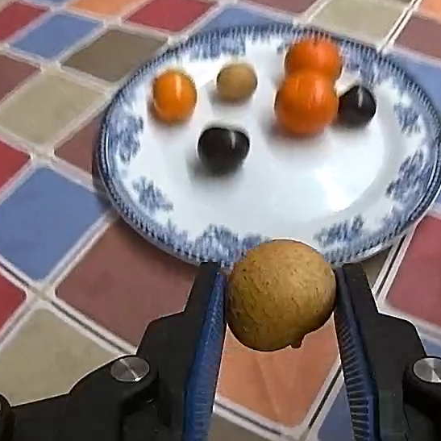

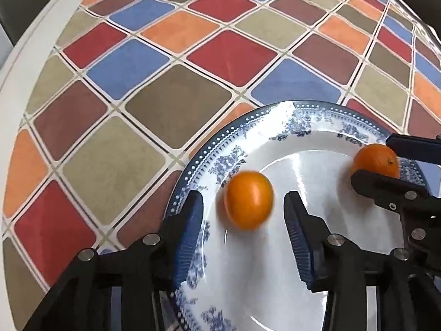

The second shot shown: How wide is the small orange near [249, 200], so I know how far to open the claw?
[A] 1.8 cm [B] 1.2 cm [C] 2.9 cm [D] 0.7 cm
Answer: [C]
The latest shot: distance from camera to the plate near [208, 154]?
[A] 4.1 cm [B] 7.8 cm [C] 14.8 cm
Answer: [C]
